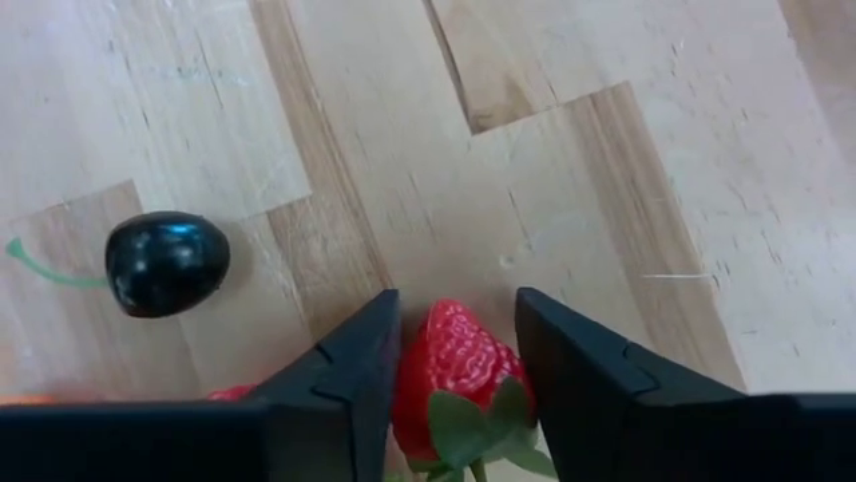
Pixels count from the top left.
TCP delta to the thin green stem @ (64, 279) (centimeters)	10.5 to the left / 0.6 up / 0.7 forward
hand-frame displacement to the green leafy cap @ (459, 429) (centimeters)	0.4 to the left / 1.2 down / 2.5 back
